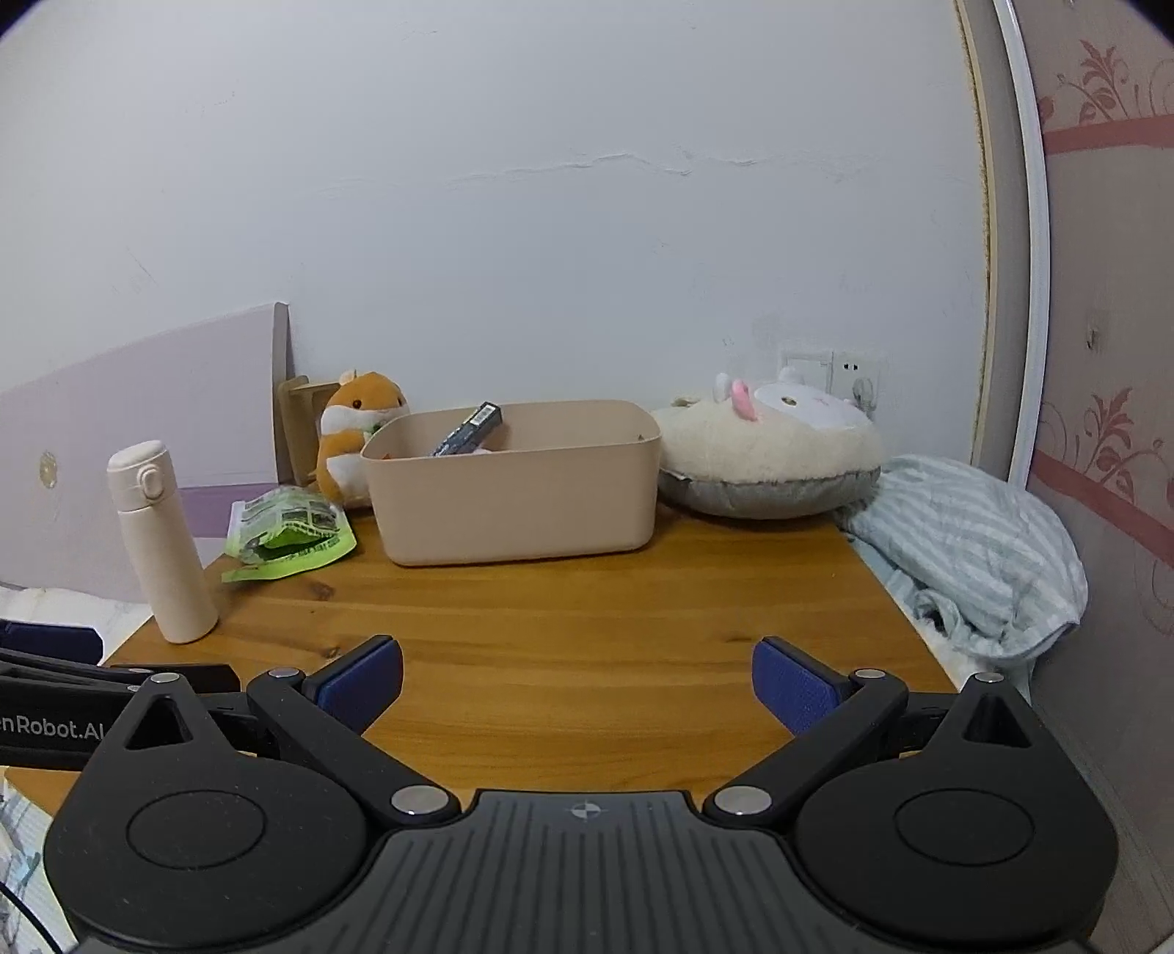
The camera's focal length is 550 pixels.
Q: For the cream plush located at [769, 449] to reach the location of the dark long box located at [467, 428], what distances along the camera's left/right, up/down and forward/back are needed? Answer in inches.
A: 13 inches left, 1 inch up and 4 inches forward
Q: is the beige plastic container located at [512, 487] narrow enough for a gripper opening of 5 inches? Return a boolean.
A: False
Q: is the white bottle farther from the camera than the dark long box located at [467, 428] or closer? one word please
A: Closer
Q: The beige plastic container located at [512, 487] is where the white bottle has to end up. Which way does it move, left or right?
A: Right
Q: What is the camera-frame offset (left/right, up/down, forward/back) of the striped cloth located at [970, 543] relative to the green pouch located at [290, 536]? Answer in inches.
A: 29 inches right, 0 inches down and 3 inches back
